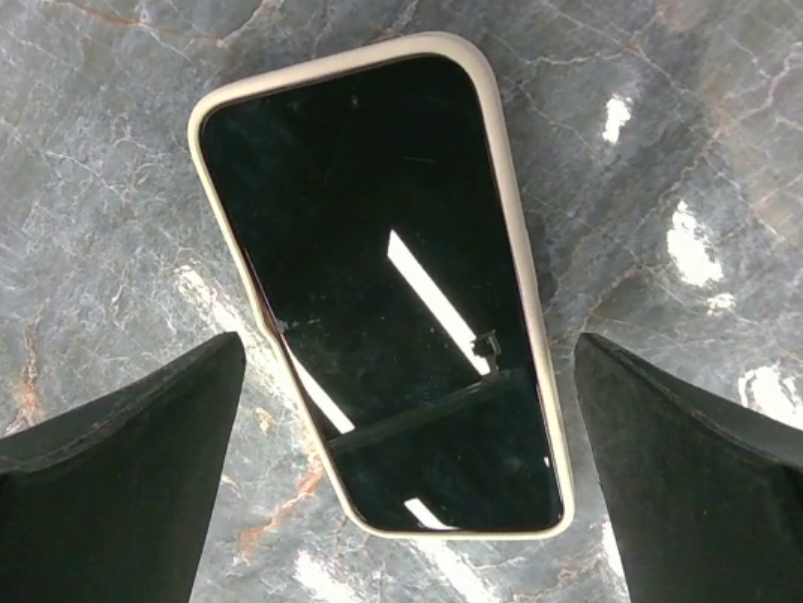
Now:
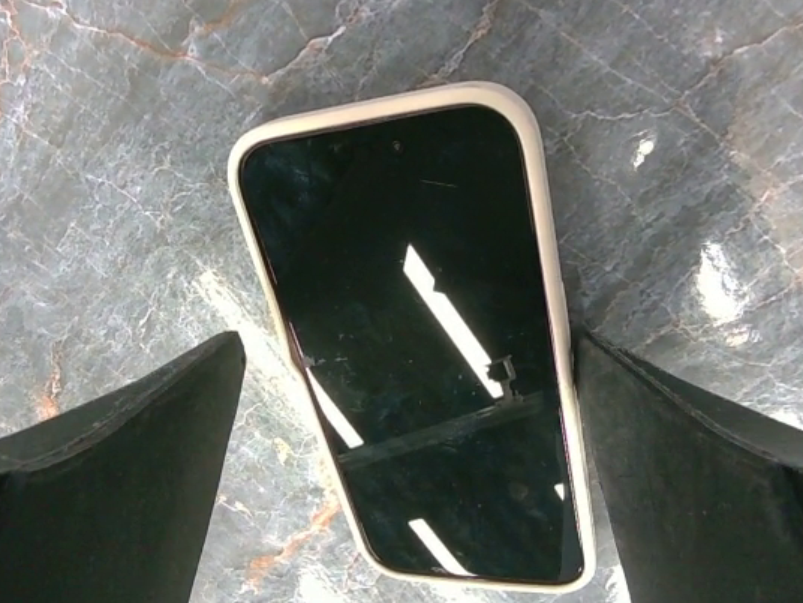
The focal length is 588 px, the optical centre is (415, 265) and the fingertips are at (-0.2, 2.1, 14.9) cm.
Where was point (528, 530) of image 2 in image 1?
[508, 483]
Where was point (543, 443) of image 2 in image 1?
[528, 413]
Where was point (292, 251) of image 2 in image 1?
[258, 214]
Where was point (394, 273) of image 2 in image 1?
[362, 233]
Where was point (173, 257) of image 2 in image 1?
[140, 230]
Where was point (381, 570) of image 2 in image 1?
[369, 531]
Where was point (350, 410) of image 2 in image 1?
[327, 372]
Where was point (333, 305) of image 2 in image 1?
[303, 267]
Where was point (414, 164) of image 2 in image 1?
[372, 119]
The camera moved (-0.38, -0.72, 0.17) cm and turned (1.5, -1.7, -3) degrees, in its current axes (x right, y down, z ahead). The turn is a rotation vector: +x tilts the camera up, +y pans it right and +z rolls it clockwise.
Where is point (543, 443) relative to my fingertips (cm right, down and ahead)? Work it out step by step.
Same point in image 1: (528, 413)
Lens distortion: small
With the camera's turn undone = (528, 413) rotated by (-1.5, 1.7, 3) degrees = (539, 437)
Parallax in y = 437 - 443 = -6 px, too small to triangulate
Estimated depth: about 15.3 cm
Right of the camera = (x - centre x) * depth / focal length = (543 - 415) * 15.3 / 588 = 3.3 cm
Down from the camera = (y - centre y) * depth / focal length = (443 - 265) * 15.3 / 588 = 4.6 cm
From the fingertips = (right, down, depth) - fingertips = (3.3, 4.6, 15.3) - (-0.2, 2.1, 14.9) = (3.5, 2.5, 0.4) cm
Would the fingertips close on that exact spot? no
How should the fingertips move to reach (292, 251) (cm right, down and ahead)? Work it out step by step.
Same point in image 1: (258, 214)
Lens distortion: small
With the camera's turn undone = (258, 214) rotated by (-1.5, 1.7, 3) degrees = (279, 222)
Parallax in y = 222 - 251 = -29 px
Pixels from centre = 222 - 265 = -43 px
Depth = (focal length * move down - pixels from centre * move ahead) / parallax = (588 * (-0.72) - (-43) * 0.17) / (-29) = (-423.36 - (-7.31)) / (-29) = -416.05 / (-29) = 14.3 cm
Right of the camera = (x - centre x) * depth / focal length = (292 - 415) * 14.3 / 588 = -3.0 cm
Down from the camera = (y - centre y) * depth / focal length = (251 - 265) * 14.3 / 588 = -0.3 cm
From the fingertips = (right, down, depth) - fingertips = (-3.0, -0.3, 14.3) - (-0.2, 2.1, 14.9) = (-2.8, -2.4, -0.6) cm
Would the fingertips close on that exact spot? no
